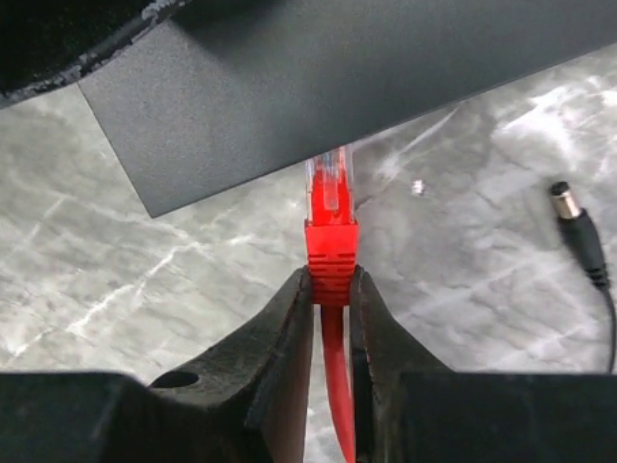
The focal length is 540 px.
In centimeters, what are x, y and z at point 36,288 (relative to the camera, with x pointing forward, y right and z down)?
(16.7, -8.2, 1.7)

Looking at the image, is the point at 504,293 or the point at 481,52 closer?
the point at 481,52

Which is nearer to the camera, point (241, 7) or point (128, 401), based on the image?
point (128, 401)

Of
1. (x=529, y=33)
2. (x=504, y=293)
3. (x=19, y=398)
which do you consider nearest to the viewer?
(x=19, y=398)

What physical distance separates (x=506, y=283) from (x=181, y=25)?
112mm

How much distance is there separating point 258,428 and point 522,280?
0.374 feet

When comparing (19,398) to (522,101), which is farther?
(522,101)

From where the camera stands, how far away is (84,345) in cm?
17.4

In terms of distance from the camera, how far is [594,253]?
0.474 ft

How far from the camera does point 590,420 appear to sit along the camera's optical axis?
32 millimetres

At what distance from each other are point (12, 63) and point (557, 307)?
150mm

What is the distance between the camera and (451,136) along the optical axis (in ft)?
0.462

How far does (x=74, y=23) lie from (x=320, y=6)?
0.054m

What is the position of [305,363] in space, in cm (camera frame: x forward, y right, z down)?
(11.9, -0.1, 2.9)

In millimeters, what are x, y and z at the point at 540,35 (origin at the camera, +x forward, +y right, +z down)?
(108, 49, -41)

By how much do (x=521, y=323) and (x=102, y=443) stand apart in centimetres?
14.9

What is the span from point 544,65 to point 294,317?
0.248 ft

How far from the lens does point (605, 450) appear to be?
0.102 ft

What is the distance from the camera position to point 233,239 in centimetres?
15.7

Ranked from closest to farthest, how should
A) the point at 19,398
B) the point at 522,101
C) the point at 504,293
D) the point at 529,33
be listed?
the point at 19,398 < the point at 529,33 < the point at 522,101 < the point at 504,293

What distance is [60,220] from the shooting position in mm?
158

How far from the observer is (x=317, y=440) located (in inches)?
7.17

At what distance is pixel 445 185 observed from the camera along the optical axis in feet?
0.479
